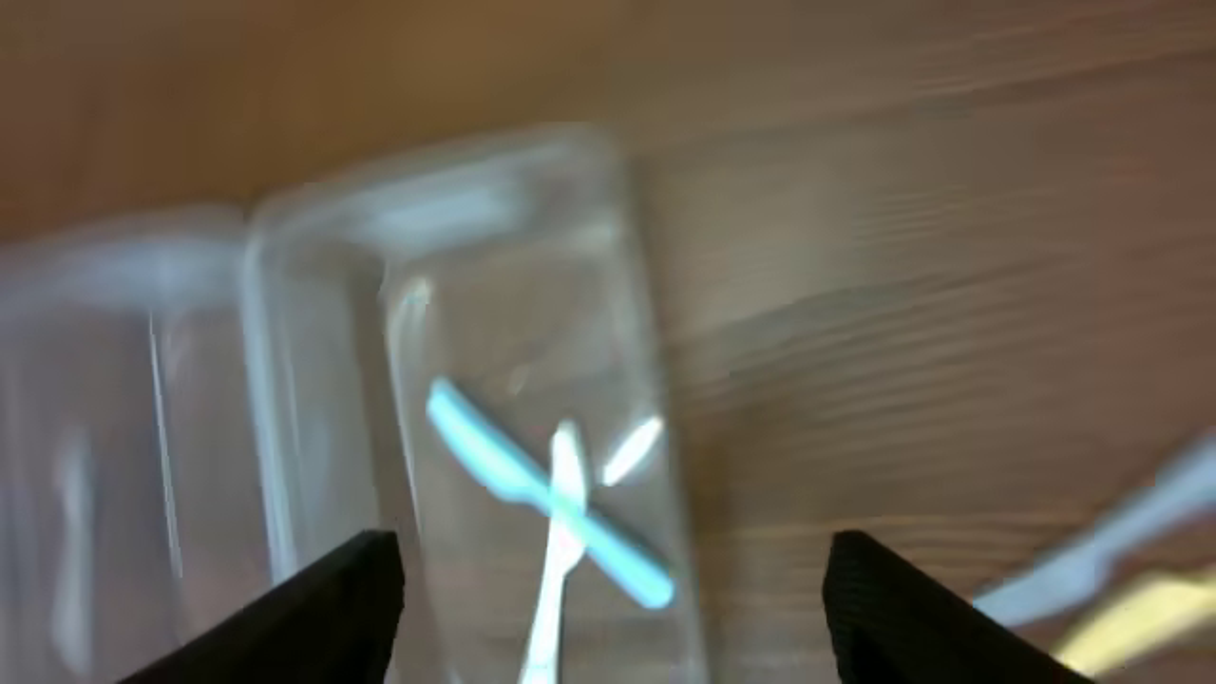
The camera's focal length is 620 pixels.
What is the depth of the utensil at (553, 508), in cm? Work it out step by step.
True span ≈ 18.0 cm
Opposite edges: (427, 399), (664, 604)
Apparent span = √((664 − 427)² + (604 − 399)²) = 313 px
Distance = focal length × true span ÷ apparent span = 620 × 18.0 ÷ 313 = 35.7 cm
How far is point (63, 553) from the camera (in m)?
0.433
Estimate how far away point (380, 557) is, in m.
0.091
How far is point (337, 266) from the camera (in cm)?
39.0
